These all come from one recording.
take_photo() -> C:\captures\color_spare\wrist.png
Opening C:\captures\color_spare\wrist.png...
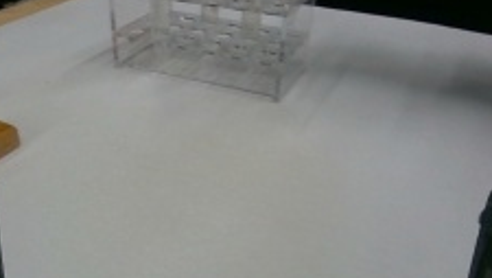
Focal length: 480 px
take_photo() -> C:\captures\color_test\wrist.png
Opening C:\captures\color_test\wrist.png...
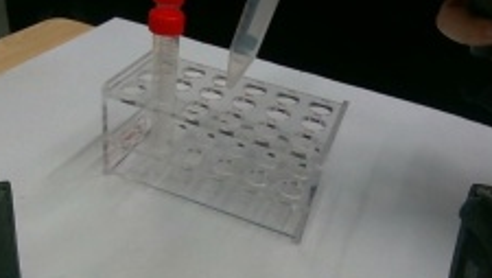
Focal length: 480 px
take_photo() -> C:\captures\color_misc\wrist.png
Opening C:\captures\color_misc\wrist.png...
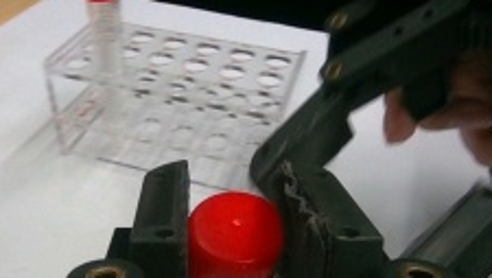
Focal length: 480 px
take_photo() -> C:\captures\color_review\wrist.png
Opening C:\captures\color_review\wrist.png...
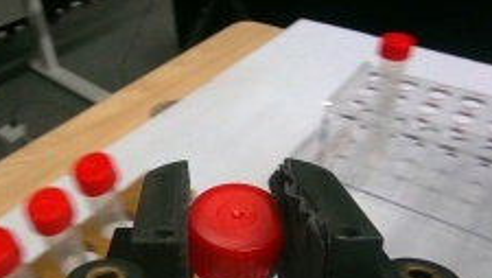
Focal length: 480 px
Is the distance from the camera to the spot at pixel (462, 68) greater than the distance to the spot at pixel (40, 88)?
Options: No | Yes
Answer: No
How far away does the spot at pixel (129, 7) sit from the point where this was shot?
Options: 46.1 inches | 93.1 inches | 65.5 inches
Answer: 93.1 inches
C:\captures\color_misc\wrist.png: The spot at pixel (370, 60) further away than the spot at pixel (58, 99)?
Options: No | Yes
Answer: No
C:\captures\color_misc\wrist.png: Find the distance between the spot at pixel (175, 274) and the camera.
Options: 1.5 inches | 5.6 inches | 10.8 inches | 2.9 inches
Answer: 2.9 inches
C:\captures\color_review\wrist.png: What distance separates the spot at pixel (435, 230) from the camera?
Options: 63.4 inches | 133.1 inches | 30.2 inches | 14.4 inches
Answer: 14.4 inches
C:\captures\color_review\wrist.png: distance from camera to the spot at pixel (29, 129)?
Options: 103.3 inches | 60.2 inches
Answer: 60.2 inches
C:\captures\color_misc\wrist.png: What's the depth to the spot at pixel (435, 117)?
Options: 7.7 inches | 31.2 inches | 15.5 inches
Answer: 7.7 inches
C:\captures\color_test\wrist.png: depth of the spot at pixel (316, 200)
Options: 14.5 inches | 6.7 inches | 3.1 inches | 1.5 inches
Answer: 14.5 inches
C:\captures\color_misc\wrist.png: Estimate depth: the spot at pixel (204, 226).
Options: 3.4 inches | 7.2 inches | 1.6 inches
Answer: 3.4 inches
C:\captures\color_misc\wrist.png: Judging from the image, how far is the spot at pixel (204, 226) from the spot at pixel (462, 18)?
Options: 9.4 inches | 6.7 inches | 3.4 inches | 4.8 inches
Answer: 4.8 inches
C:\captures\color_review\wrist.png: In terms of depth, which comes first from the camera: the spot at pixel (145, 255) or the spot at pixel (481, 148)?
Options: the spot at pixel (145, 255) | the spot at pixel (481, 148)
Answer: the spot at pixel (145, 255)
